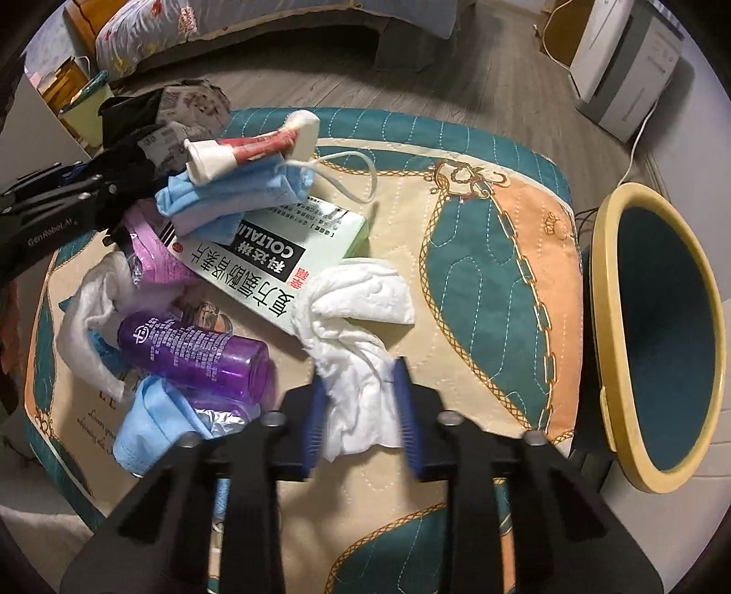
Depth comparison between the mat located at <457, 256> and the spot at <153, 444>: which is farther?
The mat located at <457, 256>, it's more distant.
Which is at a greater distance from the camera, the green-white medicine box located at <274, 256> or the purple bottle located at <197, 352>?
The green-white medicine box is more distant.
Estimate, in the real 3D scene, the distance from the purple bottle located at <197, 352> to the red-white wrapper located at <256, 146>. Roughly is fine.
I get 96 mm.
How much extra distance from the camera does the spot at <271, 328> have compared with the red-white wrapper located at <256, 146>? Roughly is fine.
The spot at <271, 328> is farther by 39 mm.
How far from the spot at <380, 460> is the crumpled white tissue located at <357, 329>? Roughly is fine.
Best guess: 65 mm.
